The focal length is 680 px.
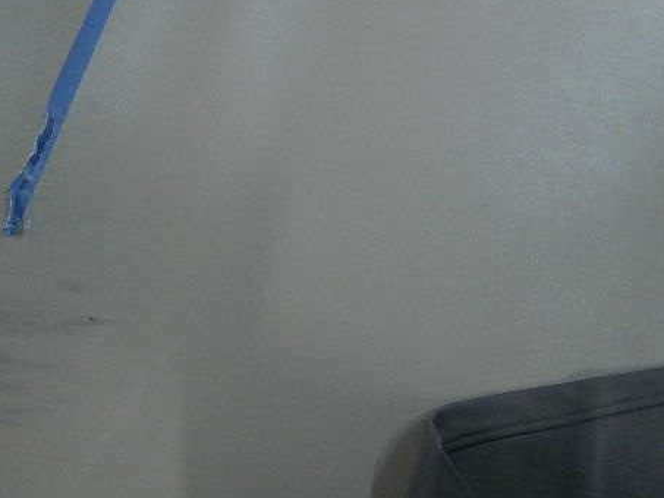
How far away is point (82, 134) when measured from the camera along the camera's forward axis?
28.5 cm

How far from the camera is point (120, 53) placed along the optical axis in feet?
0.98

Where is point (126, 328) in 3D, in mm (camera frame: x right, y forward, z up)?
(-80, 262, -31)

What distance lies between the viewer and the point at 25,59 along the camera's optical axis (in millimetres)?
292

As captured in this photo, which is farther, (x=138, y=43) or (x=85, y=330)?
(x=138, y=43)

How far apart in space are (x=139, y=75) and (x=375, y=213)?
12.1cm

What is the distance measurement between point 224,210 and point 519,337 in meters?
0.13

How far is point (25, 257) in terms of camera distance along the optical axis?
0.27 metres

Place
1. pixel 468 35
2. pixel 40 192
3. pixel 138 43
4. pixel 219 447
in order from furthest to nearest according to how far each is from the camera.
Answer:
pixel 468 35, pixel 138 43, pixel 40 192, pixel 219 447

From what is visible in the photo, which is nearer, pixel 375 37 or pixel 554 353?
pixel 554 353

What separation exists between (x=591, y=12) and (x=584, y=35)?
1.5 cm

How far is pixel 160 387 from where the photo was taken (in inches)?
10.14

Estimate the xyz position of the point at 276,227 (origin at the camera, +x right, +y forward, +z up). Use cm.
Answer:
(-2.3, 28.4, 0.9)

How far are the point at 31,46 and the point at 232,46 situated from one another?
0.09 m

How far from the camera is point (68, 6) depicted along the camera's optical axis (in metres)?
0.30

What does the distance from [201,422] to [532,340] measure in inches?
5.35

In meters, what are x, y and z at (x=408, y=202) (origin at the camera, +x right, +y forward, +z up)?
(0.032, 0.295, 0.020)

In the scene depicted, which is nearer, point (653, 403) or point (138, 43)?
point (653, 403)

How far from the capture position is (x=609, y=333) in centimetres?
28.9

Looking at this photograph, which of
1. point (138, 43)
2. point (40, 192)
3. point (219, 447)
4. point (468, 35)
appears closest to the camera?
point (219, 447)

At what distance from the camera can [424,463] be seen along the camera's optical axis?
0.852 ft

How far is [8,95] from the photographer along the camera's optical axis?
286mm

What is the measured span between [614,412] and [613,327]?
0.114 ft
